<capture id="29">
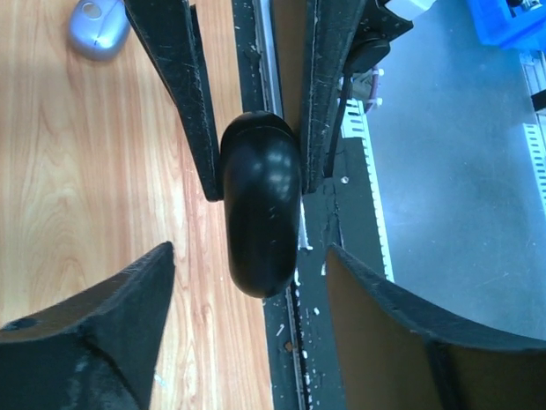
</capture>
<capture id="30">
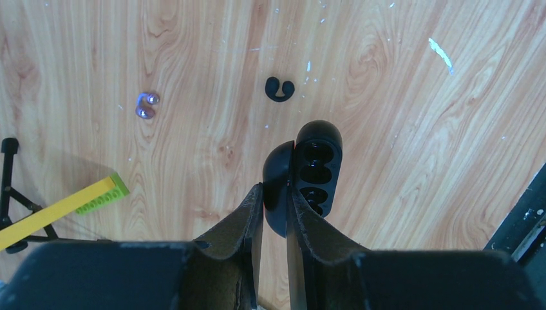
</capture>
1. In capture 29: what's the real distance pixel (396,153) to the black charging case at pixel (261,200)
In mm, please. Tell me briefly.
Best guess: 420 mm.
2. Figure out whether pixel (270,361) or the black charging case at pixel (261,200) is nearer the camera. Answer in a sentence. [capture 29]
Pretty sure it's the black charging case at pixel (261,200).
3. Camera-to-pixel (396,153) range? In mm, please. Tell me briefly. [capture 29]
Looks like 491 mm.
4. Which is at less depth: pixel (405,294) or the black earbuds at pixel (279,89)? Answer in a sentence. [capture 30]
Pixel (405,294) is in front.
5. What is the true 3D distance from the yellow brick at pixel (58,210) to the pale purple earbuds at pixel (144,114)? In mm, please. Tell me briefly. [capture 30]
About 139 mm.
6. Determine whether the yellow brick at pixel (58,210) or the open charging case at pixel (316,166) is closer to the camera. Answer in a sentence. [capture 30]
I'd say the open charging case.
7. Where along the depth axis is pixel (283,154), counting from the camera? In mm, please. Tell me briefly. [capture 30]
About 129 mm.
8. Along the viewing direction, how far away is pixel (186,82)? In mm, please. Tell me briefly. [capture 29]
Somewhere near 95 mm.
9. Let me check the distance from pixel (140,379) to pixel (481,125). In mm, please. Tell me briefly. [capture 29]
Approximately 622 mm.
